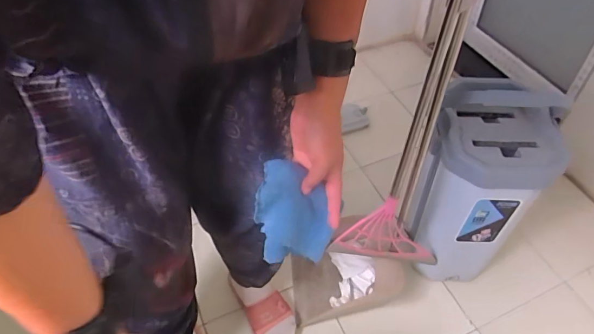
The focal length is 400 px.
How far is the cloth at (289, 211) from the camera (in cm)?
53.9
